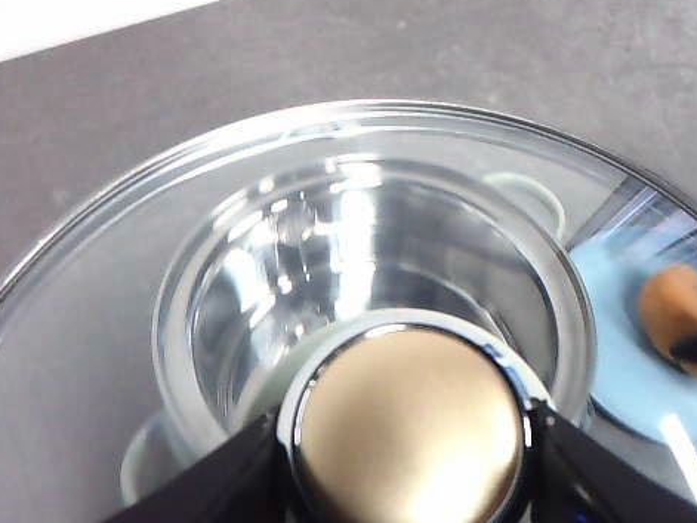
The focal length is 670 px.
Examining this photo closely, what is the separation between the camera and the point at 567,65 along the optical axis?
722 millimetres

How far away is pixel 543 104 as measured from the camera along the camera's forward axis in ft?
2.242

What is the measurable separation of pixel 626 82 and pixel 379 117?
1.990 feet

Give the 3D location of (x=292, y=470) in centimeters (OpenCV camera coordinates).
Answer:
(-0.9, 3.4, 10.8)

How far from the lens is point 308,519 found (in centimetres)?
10.4

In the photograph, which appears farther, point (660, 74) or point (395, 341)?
point (660, 74)

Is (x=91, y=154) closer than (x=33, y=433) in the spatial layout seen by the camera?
No

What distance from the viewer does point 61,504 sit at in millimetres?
439

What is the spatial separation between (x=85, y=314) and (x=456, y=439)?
18.60 inches

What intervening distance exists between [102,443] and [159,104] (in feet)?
1.132

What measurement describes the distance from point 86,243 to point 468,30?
666 millimetres

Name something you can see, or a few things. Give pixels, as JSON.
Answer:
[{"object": "glass lid", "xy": [88, 332]}]

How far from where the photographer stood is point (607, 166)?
0.195 m

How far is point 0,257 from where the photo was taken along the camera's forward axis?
563mm

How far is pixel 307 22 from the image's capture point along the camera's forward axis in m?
0.761

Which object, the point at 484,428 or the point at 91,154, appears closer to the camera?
the point at 484,428

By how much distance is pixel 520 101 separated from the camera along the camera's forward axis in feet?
2.251

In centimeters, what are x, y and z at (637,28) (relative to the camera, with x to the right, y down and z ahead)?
(33.4, -27.0, 76.7)
